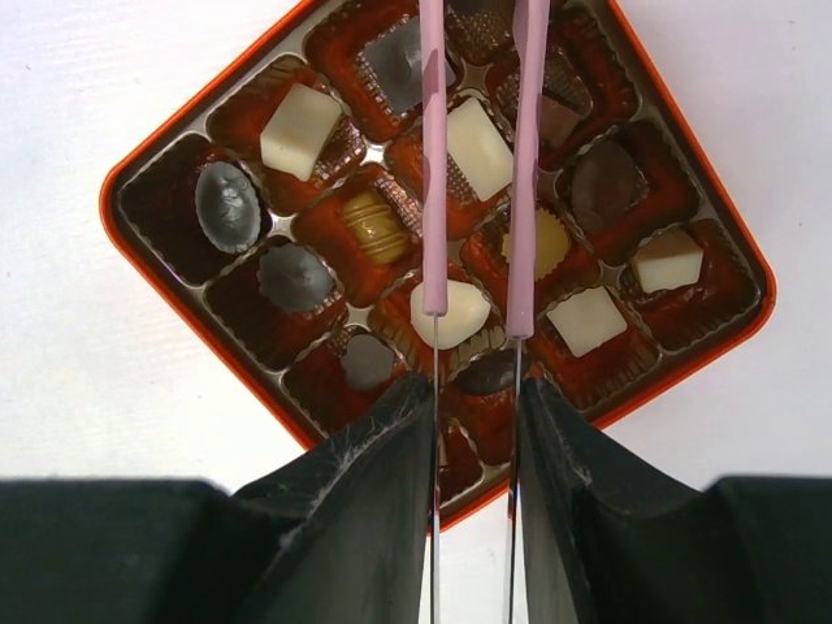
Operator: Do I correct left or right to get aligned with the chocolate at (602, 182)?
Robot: Right.
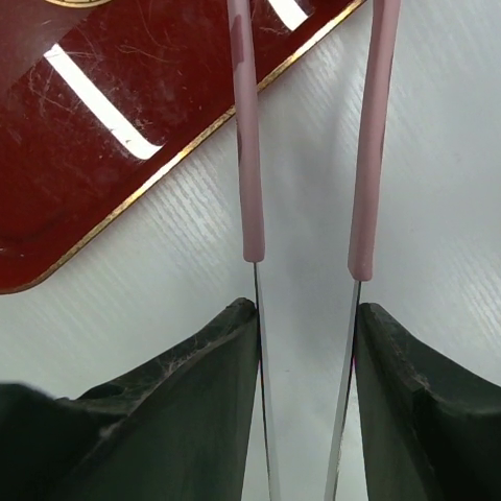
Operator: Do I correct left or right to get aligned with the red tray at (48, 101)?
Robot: Left.
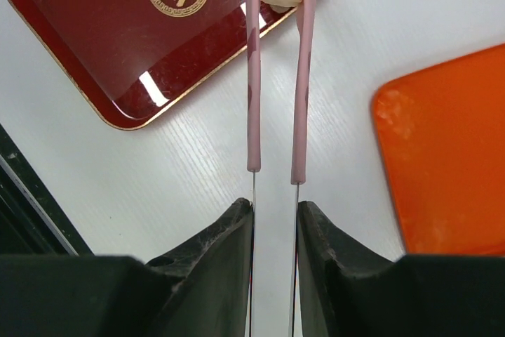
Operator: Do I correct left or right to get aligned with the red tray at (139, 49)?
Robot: Left.
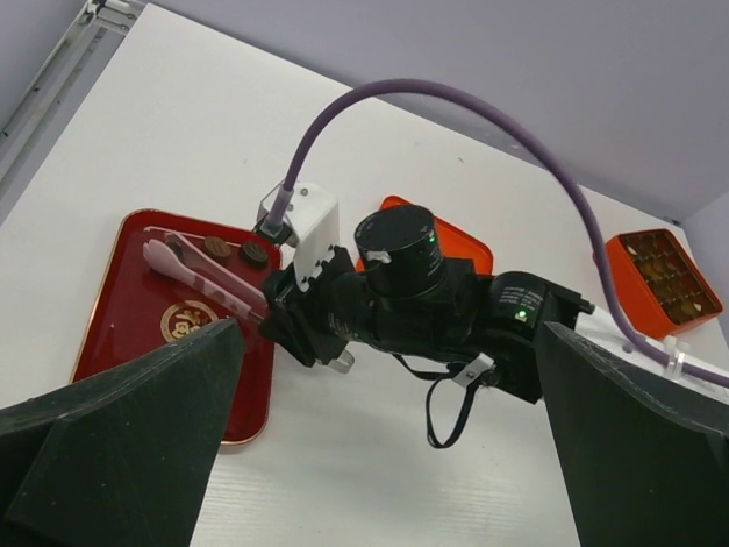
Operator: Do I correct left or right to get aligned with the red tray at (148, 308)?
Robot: Left.
